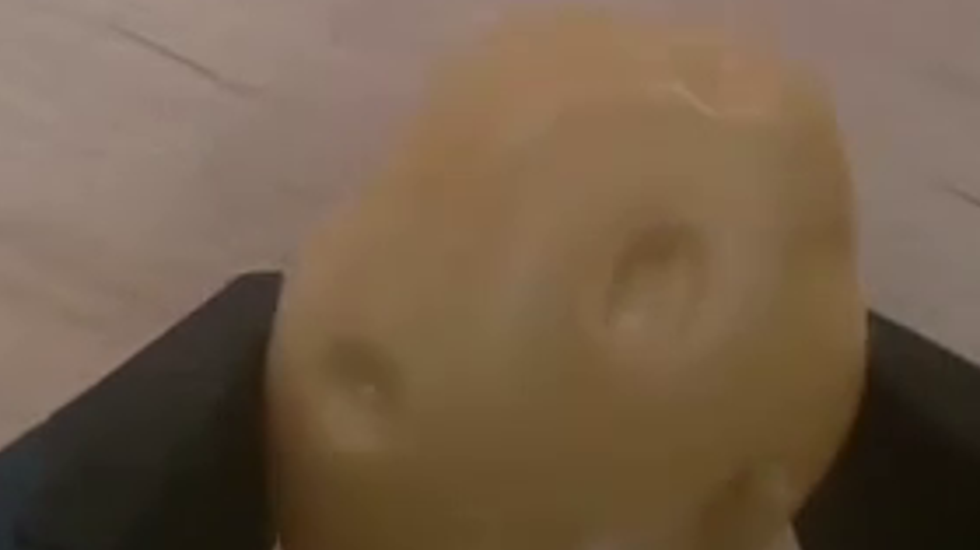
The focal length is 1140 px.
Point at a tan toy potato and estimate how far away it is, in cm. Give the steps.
Location: (565, 376)
Endpoints: (362, 195), (784, 518)
Span in pixels = sqrt((784 - 362)^2 + (518 - 195)^2) = 531 px
Physical span ≈ 4.3 cm
Depth = focal length * physical span / span in pixels = 1140 * 4.3 / 531 = 9.2 cm
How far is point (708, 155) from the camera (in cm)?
8.7
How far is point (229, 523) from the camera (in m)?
0.07
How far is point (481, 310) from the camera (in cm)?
8.5
